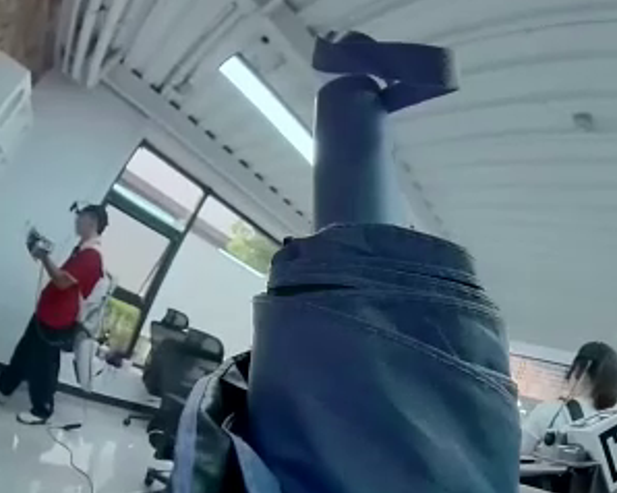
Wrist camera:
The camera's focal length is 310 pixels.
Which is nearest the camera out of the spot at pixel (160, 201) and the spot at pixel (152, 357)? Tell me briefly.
The spot at pixel (152, 357) is closer.

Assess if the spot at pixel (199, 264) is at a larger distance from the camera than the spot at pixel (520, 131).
yes

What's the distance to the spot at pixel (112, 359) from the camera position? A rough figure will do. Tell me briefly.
Depth: 287 centimetres.

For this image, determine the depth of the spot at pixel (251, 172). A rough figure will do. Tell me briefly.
It's roughly 386 centimetres from the lens.

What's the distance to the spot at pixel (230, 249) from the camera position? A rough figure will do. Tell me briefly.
The spot at pixel (230, 249) sits about 408 centimetres away.

